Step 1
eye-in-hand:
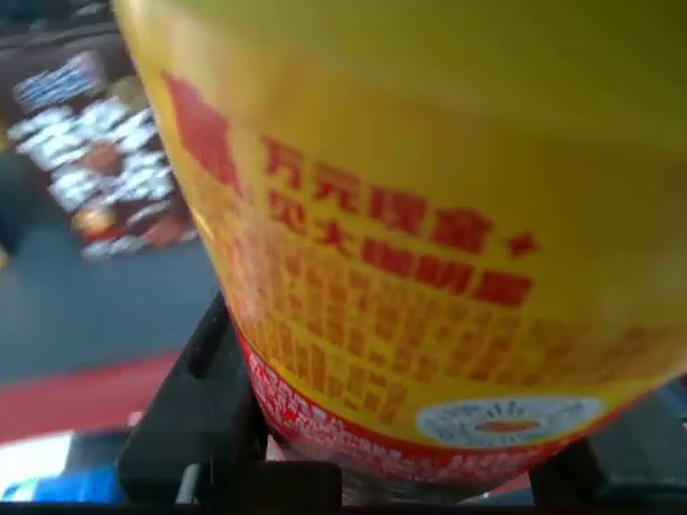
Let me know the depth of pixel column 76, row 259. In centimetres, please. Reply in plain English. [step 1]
Pixel column 76, row 259 appears at a camera distance of 34.2 cm.
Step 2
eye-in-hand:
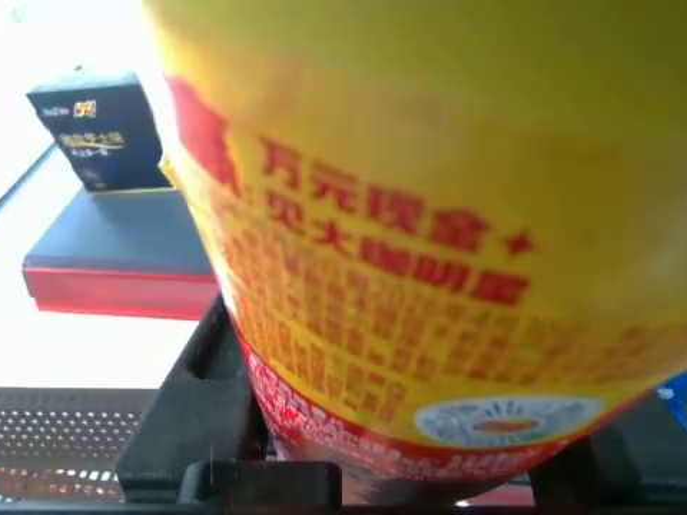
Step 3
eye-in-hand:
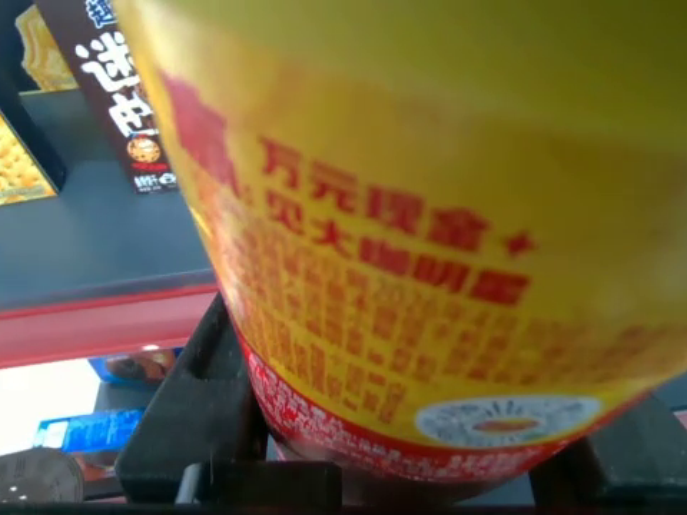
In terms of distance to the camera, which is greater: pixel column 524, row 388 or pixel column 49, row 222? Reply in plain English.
Comparing pixel column 524, row 388 with pixel column 49, row 222, the object at greater depth is pixel column 49, row 222.
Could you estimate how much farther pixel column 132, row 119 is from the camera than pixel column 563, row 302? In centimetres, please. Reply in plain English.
Along the viewing axis, pixel column 132, row 119 lies beyond pixel column 563, row 302 by 26.0 cm.
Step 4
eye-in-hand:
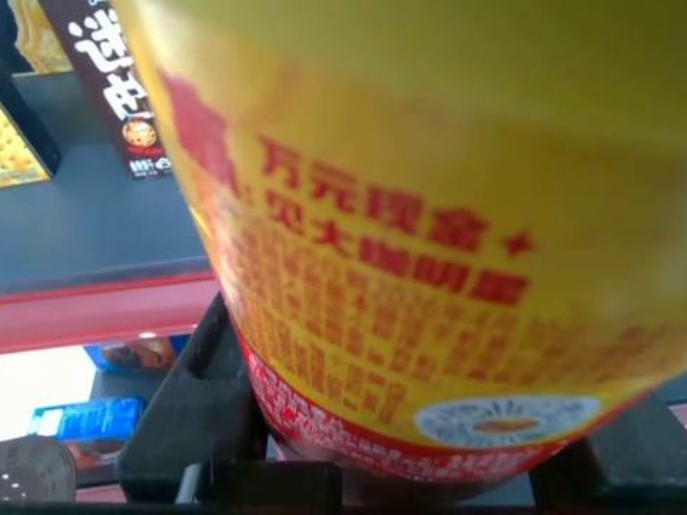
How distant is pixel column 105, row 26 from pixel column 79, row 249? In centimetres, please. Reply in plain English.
From pixel column 79, row 249 to pixel column 105, row 26 it is 13.5 cm.
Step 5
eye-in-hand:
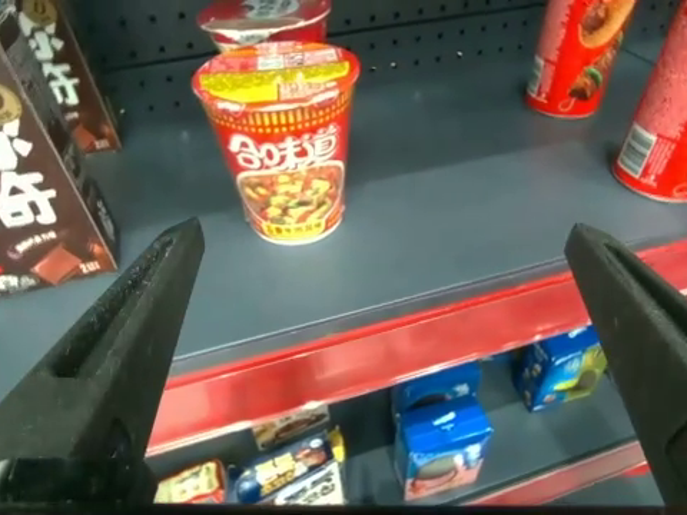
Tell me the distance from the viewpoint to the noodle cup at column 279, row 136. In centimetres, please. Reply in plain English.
The scene depth at the noodle cup at column 279, row 136 is 25.2 cm.
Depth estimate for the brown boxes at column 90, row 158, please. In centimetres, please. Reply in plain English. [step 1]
The brown boxes at column 90, row 158 have a depth from the camera of 27.7 cm.
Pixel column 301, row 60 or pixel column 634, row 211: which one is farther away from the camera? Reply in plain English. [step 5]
Seen from the camera, of pixel column 301, row 60 and pixel column 634, row 211 the further one is pixel column 634, row 211.
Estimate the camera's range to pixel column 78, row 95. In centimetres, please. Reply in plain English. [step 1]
The estimated depth of pixel column 78, row 95 from the camera is 24.9 cm.
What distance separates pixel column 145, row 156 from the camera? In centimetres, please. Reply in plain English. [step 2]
The distance from the camera to pixel column 145, row 156 is 41.0 cm.
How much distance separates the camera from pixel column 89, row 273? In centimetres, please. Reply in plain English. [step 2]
The range from the camera to pixel column 89, row 273 is 38.3 cm.
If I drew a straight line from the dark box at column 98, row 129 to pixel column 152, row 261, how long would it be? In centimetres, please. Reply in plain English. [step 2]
Taking depth into account, the dark box at column 98, row 129 and pixel column 152, row 261 are 12.1 cm apart.
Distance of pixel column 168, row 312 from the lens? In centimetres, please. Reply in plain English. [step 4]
Looking through the camera, pixel column 168, row 312 is about 29.4 cm away.
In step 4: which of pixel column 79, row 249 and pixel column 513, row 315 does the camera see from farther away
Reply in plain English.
Of the pair pixel column 79, row 249 and pixel column 513, row 315, the one farther out is pixel column 79, row 249.
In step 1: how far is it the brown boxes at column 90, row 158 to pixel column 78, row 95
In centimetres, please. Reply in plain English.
The actual distance between the brown boxes at column 90, row 158 and pixel column 78, row 95 is close to 4.0 cm.
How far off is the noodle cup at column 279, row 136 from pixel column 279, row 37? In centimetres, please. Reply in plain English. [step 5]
As the crow flies, pixel column 279, row 37 to the noodle cup at column 279, row 136 is 11.1 cm.
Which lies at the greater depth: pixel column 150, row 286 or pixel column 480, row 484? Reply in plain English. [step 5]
Measured from the camera, the farther of pixel column 150, row 286 and pixel column 480, row 484 is pixel column 480, row 484.
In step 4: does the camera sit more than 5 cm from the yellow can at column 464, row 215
no
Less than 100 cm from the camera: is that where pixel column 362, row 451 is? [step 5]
yes
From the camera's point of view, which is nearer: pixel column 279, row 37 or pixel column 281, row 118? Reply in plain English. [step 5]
When pixel column 279, row 37 and pixel column 281, row 118 are compared by distance to the camera, the closer is pixel column 281, row 118.
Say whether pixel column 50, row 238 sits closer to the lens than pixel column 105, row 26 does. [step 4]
no
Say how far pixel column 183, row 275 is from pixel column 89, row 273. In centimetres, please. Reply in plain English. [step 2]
The actual distance between pixel column 183, row 275 and pixel column 89, row 273 is close to 8.3 cm.
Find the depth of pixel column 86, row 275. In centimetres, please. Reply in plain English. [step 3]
The camera sees pixel column 86, row 275 at a depth of 30.5 cm.
